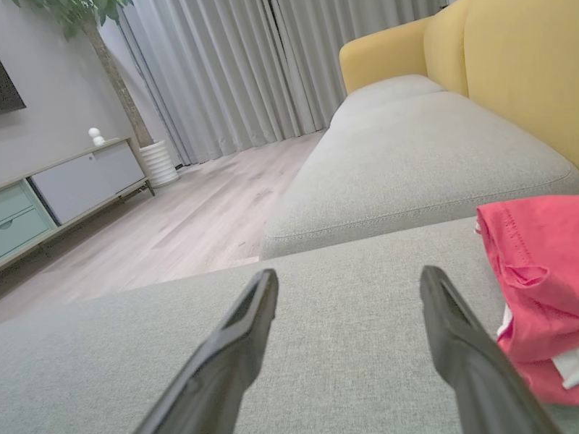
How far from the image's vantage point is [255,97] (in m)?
3.781

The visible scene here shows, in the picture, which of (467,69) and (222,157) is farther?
(222,157)

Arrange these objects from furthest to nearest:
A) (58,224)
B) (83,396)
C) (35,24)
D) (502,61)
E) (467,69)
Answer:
(35,24)
(58,224)
(467,69)
(502,61)
(83,396)

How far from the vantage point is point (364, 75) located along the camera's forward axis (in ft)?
8.636

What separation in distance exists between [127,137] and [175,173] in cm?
56.7

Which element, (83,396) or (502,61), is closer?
(83,396)

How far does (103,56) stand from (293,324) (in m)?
3.594

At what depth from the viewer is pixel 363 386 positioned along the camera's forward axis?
20.5cm

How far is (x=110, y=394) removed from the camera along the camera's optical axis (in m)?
0.289

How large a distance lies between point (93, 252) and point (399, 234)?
2155 millimetres

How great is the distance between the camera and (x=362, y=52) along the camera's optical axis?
2.579 meters

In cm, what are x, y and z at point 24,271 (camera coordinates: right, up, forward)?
(-154.6, -32.8, 228.0)

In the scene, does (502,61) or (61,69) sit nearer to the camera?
(502,61)

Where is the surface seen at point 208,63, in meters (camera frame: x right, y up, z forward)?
(-0.769, 1.486, 3.751)

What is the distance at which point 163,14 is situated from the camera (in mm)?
3679

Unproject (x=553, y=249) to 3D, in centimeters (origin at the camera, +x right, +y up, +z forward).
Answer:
(15.4, -1.8, 18.6)

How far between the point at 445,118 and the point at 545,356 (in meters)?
0.826

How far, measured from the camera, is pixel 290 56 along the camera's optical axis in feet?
11.644

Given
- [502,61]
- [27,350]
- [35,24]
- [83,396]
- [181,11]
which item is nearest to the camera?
[83,396]

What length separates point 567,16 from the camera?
0.529 meters

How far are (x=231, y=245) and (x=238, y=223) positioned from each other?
25.1 centimetres

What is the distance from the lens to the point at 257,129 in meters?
3.910

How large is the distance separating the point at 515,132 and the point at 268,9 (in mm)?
3323
